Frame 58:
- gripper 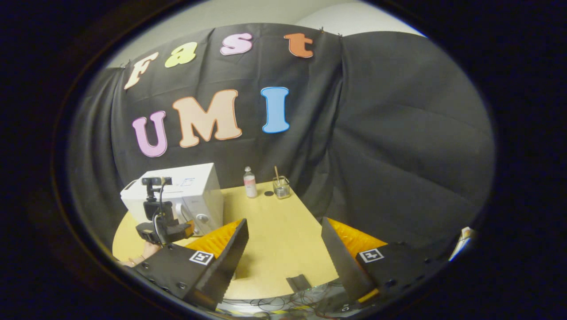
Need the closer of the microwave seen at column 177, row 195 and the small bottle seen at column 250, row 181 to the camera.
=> microwave
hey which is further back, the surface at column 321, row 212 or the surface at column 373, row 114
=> surface at column 321, row 212
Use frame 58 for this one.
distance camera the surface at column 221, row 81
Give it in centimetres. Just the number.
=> 57.6
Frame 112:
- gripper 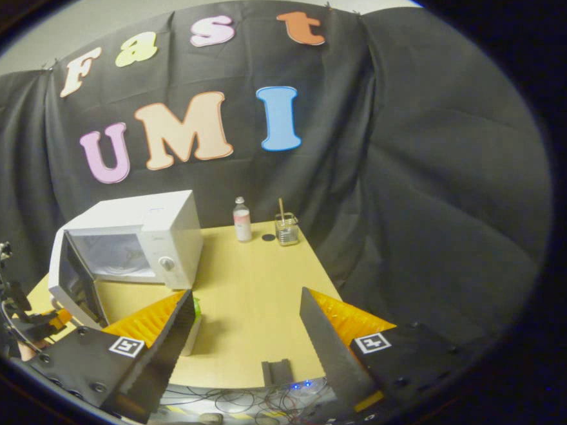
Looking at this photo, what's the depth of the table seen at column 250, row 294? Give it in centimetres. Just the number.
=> 53.2
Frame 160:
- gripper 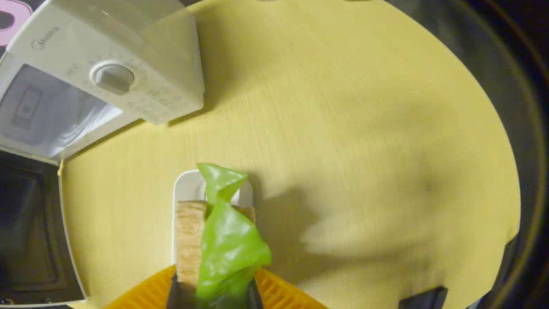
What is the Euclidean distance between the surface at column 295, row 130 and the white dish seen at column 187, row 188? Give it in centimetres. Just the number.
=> 14.2
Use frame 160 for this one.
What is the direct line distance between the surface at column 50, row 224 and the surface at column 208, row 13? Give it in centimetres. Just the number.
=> 60.5
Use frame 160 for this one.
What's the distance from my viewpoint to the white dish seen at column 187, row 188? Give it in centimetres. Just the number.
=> 22.1
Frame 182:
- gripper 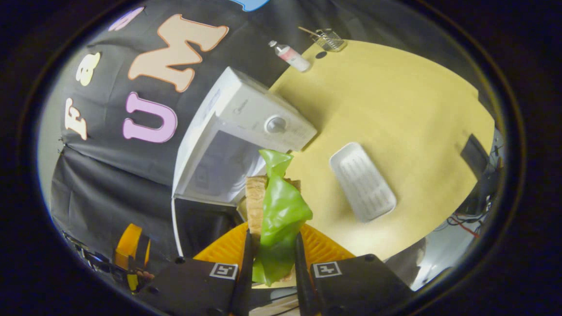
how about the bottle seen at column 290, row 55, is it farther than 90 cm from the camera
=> nope
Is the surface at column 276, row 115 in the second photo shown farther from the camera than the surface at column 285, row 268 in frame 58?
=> yep
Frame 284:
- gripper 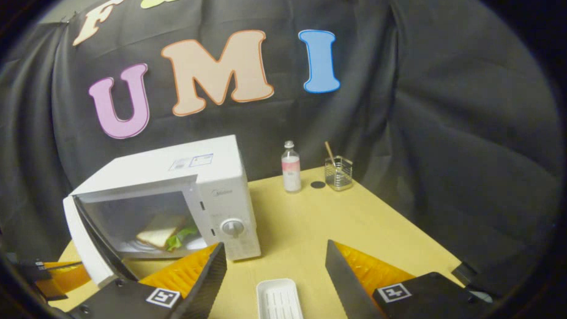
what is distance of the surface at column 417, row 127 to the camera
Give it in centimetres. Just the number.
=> 71.2
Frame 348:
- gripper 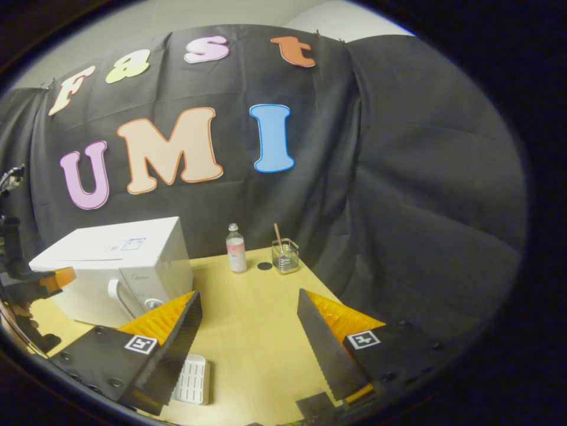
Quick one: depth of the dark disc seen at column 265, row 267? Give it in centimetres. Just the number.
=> 66.6
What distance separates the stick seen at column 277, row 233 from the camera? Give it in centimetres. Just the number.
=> 67.8
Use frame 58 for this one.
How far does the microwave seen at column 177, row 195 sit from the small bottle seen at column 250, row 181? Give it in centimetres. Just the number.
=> 40.9
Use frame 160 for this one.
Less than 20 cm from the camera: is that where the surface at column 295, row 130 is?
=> nope
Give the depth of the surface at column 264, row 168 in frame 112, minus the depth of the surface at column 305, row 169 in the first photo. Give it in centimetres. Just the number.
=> -15.5
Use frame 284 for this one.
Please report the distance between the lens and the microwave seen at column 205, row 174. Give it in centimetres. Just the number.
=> 31.6
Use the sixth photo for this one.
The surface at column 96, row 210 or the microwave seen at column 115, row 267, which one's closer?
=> microwave seen at column 115, row 267
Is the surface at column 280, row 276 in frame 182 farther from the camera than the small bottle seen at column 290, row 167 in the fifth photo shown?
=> nope
